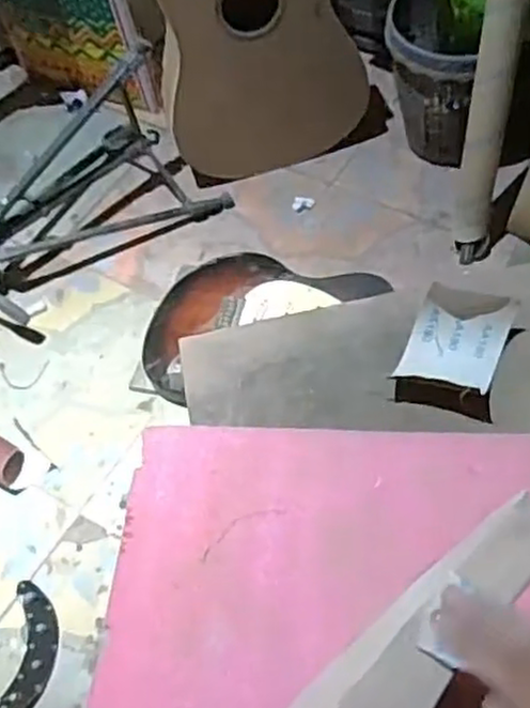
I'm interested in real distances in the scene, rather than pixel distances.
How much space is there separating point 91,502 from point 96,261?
0.500 meters

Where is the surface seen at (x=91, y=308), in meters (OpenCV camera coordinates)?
(-0.311, -0.080, 1.429)

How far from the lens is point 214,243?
147.3cm

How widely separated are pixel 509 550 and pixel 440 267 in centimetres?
99.5

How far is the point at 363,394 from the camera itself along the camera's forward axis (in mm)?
796

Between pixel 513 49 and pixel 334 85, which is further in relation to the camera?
pixel 334 85

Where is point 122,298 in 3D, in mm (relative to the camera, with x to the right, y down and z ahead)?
(-258, -99, 1440)

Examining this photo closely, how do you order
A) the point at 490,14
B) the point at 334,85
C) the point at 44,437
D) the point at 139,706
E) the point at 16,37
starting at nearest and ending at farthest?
1. the point at 139,706
2. the point at 490,14
3. the point at 44,437
4. the point at 334,85
5. the point at 16,37

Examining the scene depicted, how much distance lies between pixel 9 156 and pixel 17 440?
703mm

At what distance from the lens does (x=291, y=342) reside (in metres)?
0.851

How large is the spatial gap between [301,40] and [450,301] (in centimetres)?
77.1

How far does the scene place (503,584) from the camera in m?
0.405

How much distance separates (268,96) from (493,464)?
0.932m

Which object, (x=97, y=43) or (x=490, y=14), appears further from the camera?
(x=97, y=43)

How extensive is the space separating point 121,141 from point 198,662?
1115mm

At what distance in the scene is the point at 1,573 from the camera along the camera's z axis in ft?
3.899

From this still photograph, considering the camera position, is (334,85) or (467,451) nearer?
(467,451)

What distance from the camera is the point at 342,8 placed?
161.6 cm

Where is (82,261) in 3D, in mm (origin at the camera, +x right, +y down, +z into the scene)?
(-344, -175, 1512)

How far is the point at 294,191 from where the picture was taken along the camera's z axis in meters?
1.513

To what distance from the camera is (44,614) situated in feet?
3.697

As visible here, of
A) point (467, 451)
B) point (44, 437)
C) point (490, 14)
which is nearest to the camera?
point (467, 451)

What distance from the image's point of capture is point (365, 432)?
0.771m
